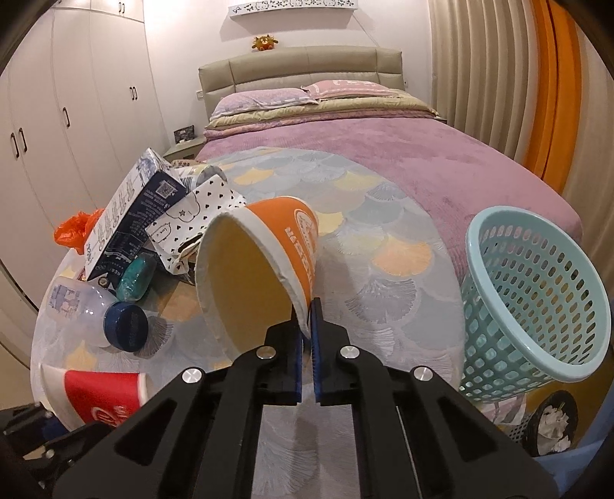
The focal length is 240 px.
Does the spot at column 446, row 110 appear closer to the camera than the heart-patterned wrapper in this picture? no
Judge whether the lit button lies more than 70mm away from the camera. No lit button in view, so I can't say.
